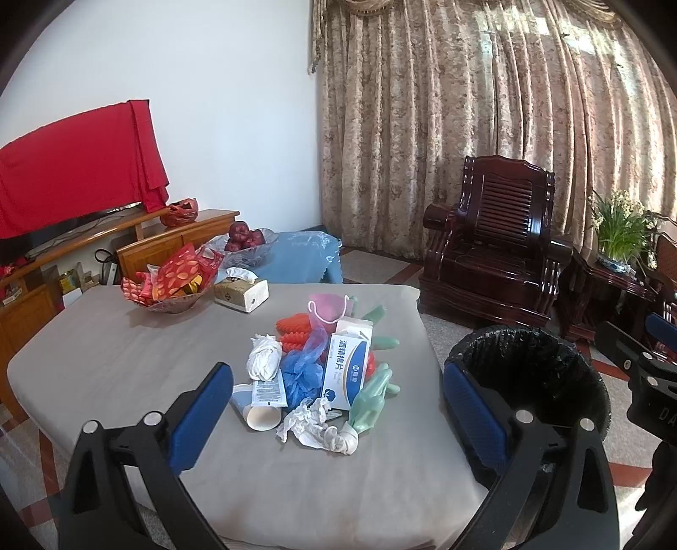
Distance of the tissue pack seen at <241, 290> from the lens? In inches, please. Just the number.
22.4

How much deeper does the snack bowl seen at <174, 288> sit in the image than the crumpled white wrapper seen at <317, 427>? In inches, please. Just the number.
8.6

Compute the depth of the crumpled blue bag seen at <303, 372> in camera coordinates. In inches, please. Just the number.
13.3

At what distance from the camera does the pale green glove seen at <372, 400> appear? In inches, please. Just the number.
11.8

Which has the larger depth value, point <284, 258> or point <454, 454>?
point <284, 258>

